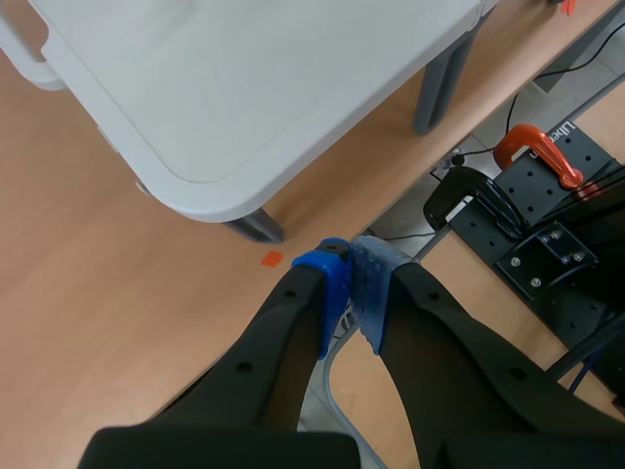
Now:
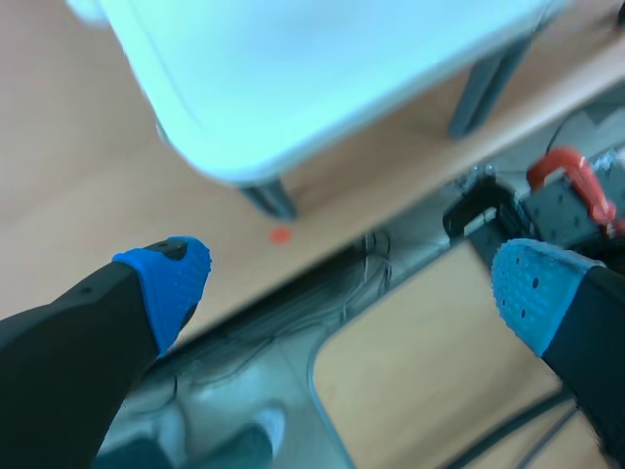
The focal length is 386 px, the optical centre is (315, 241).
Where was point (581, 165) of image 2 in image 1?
[542, 141]
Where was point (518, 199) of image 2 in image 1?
[490, 183]
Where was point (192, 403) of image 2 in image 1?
hidden
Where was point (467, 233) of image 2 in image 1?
[448, 221]
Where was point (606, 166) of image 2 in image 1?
[566, 137]
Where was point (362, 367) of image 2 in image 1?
[376, 372]
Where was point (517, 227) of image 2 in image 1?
[495, 208]
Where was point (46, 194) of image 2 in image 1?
[28, 262]
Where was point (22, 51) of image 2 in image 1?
out of view
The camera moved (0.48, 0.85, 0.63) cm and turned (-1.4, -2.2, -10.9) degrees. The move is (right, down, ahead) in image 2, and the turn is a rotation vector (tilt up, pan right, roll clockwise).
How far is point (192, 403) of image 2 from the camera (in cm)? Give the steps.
In image 1: hidden, so can't triangulate
Depth ≈ 117.7 cm
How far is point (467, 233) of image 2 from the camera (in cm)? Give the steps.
In image 1: (448, 221)
Lens distortion: small
With the camera's turn undone = (448, 221) rotated by (1.4, 2.2, 10.9) degrees = (467, 239)
Parallax in y = 239 − 233 = 6 px, too small to triangulate
Depth ≈ 43.8 cm
